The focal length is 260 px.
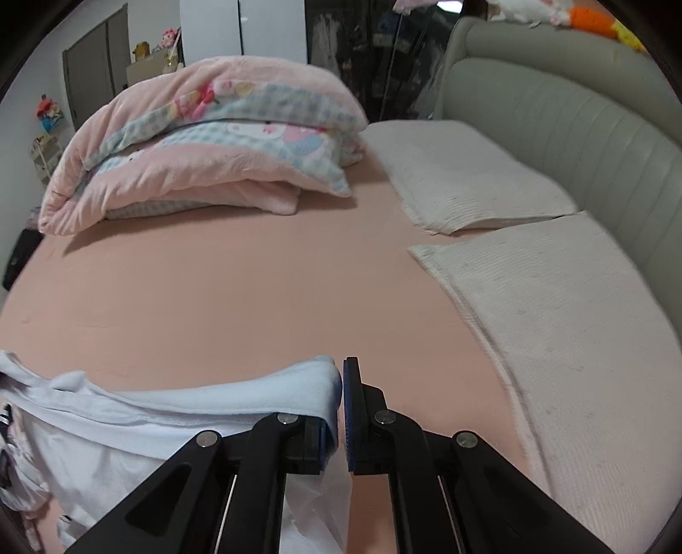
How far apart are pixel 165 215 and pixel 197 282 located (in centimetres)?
31.2

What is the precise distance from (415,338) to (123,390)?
0.397m

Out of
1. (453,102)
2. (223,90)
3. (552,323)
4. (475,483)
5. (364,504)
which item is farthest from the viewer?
(453,102)

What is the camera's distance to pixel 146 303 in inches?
13.77

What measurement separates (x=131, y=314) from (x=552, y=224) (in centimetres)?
73.3

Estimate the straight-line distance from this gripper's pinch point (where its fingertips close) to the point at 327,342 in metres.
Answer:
0.177

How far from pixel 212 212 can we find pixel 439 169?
1.637ft

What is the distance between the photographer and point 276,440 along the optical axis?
0.215ft

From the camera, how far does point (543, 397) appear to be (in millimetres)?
208

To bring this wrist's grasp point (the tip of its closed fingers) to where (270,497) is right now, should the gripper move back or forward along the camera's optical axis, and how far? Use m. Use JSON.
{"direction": "back", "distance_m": 0.084}

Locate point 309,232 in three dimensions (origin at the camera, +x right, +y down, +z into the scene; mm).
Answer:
(-53, -109, 439)

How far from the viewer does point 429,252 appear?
15.10 inches

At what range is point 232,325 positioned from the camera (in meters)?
0.321

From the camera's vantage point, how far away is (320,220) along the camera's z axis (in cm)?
45.8

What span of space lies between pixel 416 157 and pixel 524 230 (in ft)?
1.053

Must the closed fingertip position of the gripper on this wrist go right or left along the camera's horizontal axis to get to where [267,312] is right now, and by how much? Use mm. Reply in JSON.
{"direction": "left", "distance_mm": 97}

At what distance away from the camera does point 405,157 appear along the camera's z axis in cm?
55.8

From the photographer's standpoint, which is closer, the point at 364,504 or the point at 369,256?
the point at 364,504

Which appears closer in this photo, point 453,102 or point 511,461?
point 511,461

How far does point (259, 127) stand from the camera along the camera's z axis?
0.402 meters

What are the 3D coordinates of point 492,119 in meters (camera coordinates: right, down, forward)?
(0.472, -0.549, 0.583)

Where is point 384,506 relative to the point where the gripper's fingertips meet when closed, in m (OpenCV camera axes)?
(0.039, 0.159, 0.056)

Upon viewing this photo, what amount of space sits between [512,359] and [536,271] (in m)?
0.141

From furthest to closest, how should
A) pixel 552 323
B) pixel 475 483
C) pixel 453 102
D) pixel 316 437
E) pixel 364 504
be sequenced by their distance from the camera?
pixel 453 102 → pixel 552 323 → pixel 364 504 → pixel 316 437 → pixel 475 483

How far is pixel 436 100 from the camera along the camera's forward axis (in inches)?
33.47

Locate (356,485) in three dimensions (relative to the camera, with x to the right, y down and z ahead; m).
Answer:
(0.015, 0.177, 0.201)

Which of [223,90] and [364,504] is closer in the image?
[364,504]
